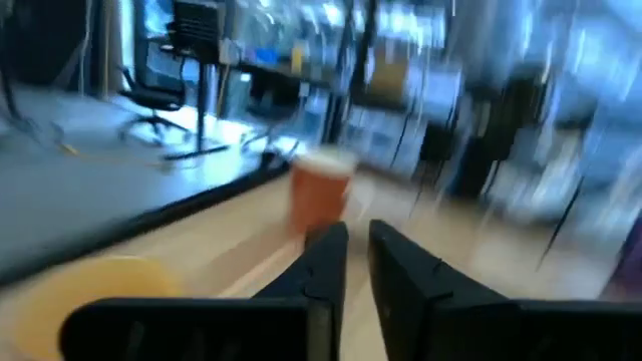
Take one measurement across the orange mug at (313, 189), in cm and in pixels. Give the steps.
True span ~ 7.7 cm
Edge pixels: (291, 189), (346, 191)
Span in pixels = sqrt((346 - 291)**2 + (191 - 189)**2) = 55 px
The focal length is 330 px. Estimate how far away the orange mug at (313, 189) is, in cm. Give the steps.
Depth = focal length * true span / span in pixels = 330 * 7.7 / 55 = 46.2 cm
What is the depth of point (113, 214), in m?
1.83
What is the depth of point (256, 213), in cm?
53.2
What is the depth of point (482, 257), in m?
0.44
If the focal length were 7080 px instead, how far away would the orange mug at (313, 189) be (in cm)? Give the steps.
Depth = focal length * true span / span in pixels = 7080 * 7.7 / 55 = 991.2 cm
